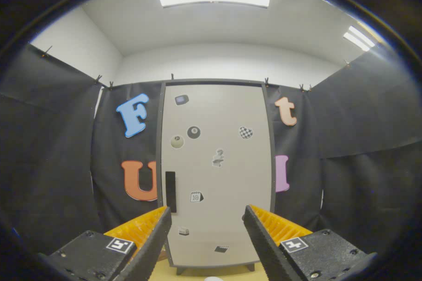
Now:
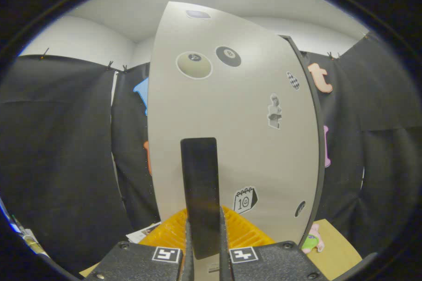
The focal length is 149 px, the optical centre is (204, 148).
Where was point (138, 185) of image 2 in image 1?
[114, 196]
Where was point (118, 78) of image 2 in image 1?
[103, 94]
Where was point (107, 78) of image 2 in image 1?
[93, 93]
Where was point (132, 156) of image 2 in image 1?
[111, 171]
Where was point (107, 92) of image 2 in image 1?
[91, 107]
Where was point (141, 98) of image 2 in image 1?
[123, 119]
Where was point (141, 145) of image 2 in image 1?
[118, 164]
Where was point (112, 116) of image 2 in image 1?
[93, 132]
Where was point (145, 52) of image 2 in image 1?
[131, 70]
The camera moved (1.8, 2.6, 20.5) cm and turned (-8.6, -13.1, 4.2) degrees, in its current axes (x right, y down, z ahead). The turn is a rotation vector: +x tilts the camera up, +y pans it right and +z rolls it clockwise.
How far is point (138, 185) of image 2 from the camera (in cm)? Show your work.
Same point in image 1: (114, 196)
Lens distortion: too large to triangulate
Depth by eye ≈ 92.7 cm
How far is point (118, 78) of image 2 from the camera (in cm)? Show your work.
Same point in image 1: (103, 94)
Lens distortion: too large to triangulate
Depth by eye ≈ 94.1 cm
